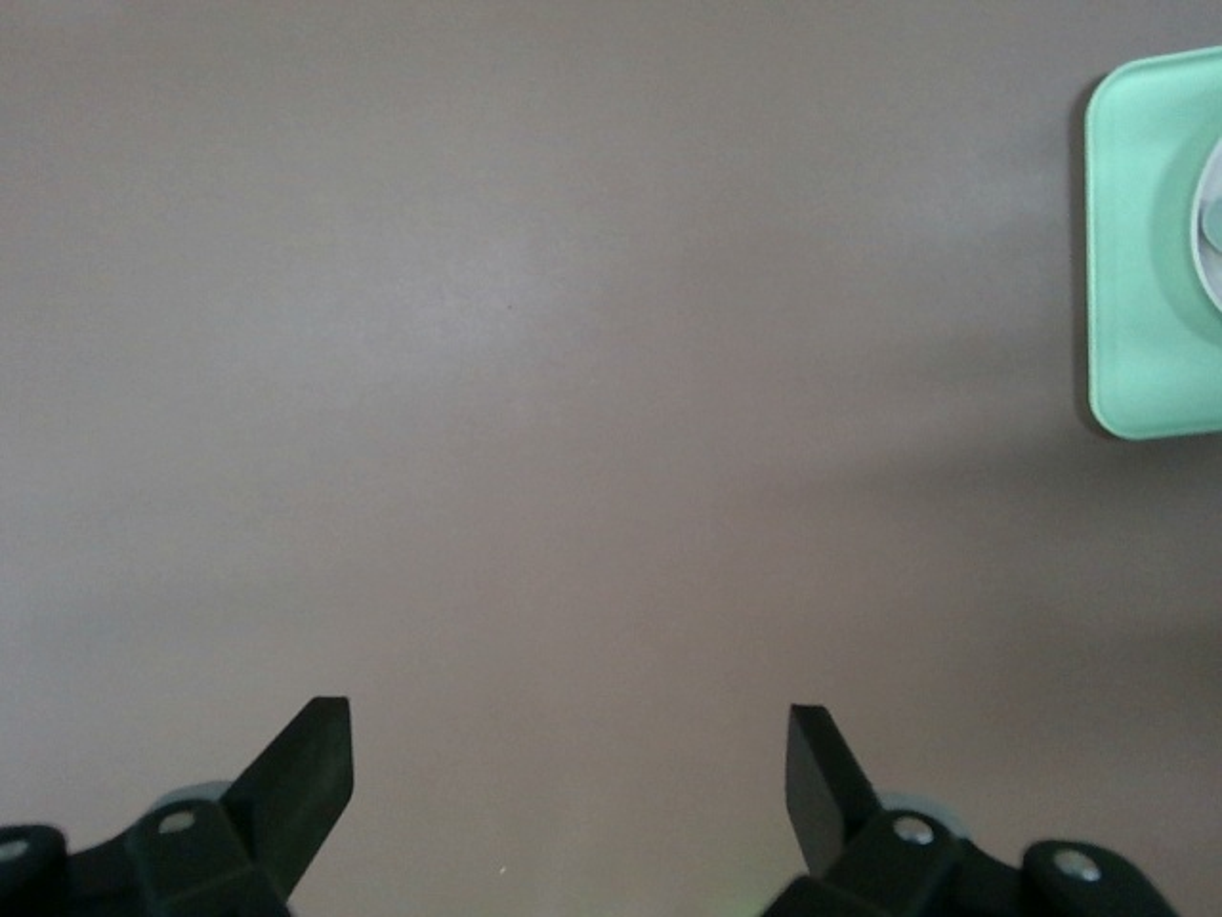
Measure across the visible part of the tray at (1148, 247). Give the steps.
True size ≈ 26.6 cm
Edge pixels: (1152, 58), (1152, 438)
Apparent size = 438 − 58 = 380 px
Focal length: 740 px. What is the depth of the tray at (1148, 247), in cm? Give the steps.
Distance from the camera = focal length × true size ÷ apparent size = 740 × 26.6 ÷ 380 = 51.8 cm
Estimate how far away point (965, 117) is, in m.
0.53
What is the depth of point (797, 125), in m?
0.54
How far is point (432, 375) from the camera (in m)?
0.60
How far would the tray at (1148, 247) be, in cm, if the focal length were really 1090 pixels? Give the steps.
Distance from the camera = focal length × true size ÷ apparent size = 1090 × 26.6 ÷ 380 = 76.3 cm
